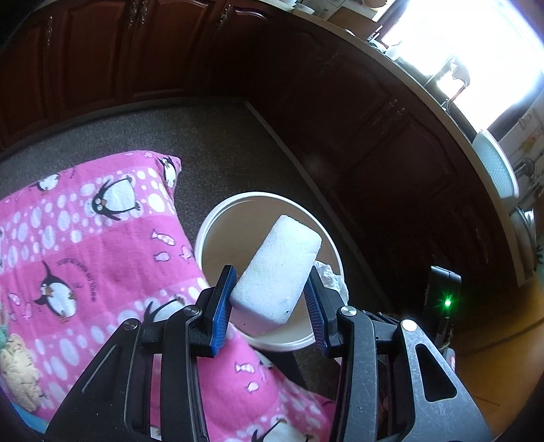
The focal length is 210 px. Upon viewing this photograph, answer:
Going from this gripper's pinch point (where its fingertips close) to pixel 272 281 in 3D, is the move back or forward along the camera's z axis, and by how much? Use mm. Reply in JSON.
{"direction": "back", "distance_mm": 33}

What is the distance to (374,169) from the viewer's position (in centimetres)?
81.7

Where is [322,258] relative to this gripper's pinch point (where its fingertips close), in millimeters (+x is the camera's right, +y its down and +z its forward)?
(107, 36, 276)

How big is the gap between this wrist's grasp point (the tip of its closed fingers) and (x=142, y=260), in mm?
115

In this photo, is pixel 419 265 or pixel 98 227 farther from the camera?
pixel 419 265

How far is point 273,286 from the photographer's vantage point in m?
0.096

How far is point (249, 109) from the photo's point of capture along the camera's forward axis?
50.96 inches

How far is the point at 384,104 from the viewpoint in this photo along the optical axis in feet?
2.188

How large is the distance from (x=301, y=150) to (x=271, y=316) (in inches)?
44.15

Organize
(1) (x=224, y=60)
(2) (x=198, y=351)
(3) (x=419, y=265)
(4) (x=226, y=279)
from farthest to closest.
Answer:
(1) (x=224, y=60) → (3) (x=419, y=265) → (4) (x=226, y=279) → (2) (x=198, y=351)

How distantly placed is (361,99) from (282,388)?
0.986 m

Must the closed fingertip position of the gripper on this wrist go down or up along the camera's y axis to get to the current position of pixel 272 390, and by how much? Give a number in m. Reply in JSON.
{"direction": "down", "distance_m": 0.124}

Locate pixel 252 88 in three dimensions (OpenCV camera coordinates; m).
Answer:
(-0.110, -0.884, 1.180)

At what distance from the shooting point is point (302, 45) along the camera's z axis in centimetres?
80.1

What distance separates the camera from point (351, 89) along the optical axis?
746 millimetres

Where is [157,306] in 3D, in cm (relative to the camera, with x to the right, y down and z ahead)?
(-9.3, 6.9, 14.7)

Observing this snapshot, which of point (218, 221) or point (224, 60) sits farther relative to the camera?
point (224, 60)

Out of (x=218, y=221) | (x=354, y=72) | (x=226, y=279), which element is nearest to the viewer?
(x=226, y=279)

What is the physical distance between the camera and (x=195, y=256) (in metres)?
0.257

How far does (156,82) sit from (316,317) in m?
1.223

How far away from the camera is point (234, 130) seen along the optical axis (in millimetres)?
1146

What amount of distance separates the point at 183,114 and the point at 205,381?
1267 millimetres

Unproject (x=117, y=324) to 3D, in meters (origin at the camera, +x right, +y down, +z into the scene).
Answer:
(-0.125, 0.083, 0.123)

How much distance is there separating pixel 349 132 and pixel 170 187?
849 millimetres

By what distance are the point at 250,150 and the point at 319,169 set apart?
0.391 metres

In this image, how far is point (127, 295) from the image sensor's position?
13.9 cm

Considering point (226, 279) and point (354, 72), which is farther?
point (354, 72)
